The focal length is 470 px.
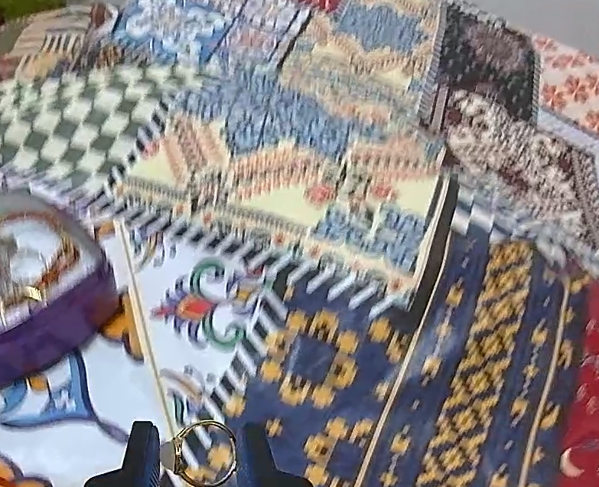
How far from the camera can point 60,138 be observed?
26.6 centimetres

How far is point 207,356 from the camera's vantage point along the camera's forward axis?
192 mm

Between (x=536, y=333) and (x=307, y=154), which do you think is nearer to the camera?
(x=536, y=333)

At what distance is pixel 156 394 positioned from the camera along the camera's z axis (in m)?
0.174

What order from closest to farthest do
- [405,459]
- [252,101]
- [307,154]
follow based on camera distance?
[405,459]
[307,154]
[252,101]

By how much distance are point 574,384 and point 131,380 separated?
20.4 centimetres

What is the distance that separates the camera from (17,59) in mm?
828

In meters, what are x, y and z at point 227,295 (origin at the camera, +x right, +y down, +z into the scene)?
(-0.033, 0.024, 0.216)

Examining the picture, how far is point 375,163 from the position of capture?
264 mm

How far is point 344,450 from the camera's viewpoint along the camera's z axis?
0.174m

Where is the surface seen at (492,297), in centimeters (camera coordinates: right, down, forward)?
(9.3, 2.2, 21.2)

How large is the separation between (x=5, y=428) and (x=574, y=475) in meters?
0.242

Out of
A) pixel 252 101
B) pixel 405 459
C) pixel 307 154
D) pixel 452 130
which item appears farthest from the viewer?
pixel 452 130

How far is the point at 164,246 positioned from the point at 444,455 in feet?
0.541

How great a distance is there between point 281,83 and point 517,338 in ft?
0.795

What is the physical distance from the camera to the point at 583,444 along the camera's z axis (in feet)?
0.574

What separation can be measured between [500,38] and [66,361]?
66.6 centimetres

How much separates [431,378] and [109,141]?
22.2 centimetres

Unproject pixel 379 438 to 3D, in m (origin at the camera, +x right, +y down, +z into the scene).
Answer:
(0.036, 0.077, 0.181)

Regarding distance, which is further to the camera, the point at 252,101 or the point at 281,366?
the point at 252,101

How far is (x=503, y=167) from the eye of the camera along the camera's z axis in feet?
1.517

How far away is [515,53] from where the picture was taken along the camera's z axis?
57.2cm

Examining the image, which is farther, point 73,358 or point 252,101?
point 252,101
